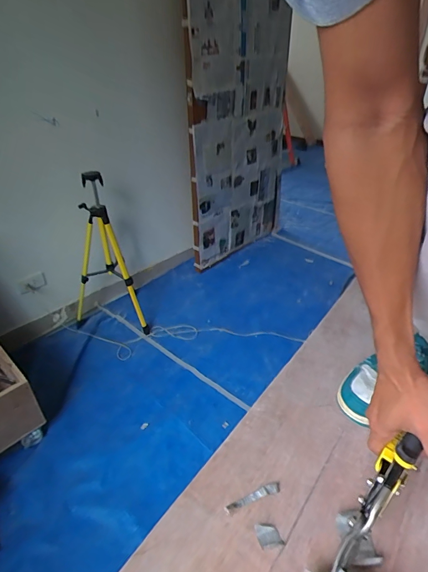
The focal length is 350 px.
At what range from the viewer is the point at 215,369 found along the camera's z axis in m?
1.69

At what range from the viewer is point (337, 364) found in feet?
2.16

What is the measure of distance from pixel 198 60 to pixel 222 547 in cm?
181.6

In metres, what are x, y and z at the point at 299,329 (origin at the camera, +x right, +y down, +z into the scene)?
(0.460, 0.234, 1.885)

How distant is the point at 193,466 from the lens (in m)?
1.25

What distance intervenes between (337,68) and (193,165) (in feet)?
5.82

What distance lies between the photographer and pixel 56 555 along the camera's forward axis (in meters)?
1.03

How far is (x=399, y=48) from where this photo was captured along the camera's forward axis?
0.25 meters

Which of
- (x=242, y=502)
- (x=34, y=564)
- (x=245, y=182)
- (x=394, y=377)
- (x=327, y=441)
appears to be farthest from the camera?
(x=245, y=182)

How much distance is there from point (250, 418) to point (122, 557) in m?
0.81

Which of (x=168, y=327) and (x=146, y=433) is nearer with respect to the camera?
(x=146, y=433)

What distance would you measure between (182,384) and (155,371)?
0.17 m

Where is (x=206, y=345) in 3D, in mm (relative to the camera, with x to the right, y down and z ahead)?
(-38, 302, 1798)

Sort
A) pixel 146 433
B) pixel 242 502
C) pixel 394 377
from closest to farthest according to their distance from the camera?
pixel 394 377
pixel 242 502
pixel 146 433

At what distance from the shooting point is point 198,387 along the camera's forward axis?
5.133 ft

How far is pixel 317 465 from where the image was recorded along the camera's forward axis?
0.49 metres

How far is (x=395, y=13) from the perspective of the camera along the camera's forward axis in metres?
0.23

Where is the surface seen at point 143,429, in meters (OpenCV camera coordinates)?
(-0.278, 0.563, 1.380)

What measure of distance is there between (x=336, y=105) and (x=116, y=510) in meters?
1.28

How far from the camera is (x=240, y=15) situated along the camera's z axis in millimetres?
1739

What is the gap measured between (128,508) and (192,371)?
63.6cm

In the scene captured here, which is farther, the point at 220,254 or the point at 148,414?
the point at 220,254
